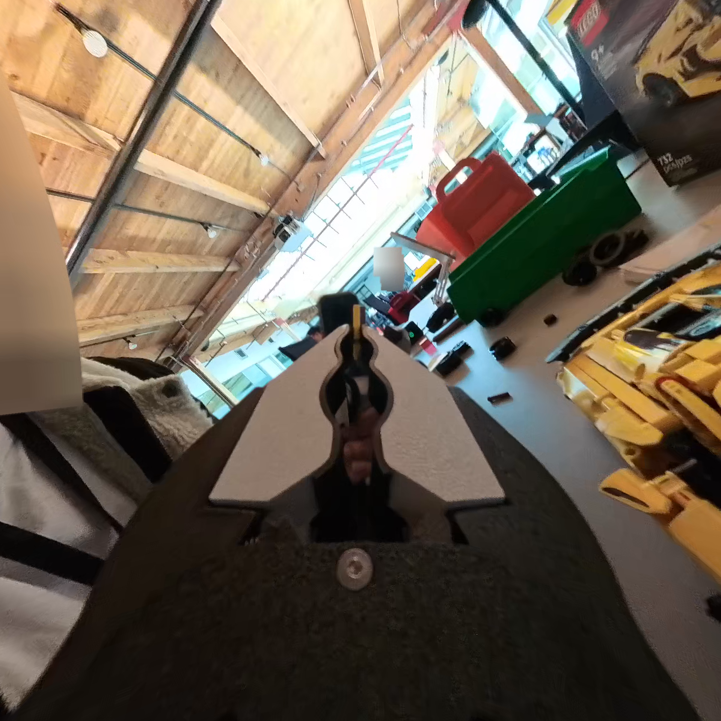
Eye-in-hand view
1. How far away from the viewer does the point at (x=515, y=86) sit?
164.0 inches.
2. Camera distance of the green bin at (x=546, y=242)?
18.4 inches.
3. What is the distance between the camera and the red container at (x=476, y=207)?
38.5 inches.
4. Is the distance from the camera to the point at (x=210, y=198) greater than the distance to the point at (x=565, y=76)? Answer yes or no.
No.
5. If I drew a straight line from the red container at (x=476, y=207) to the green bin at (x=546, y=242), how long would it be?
23.8 inches.
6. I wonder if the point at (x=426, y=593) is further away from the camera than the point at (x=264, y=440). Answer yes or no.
No.
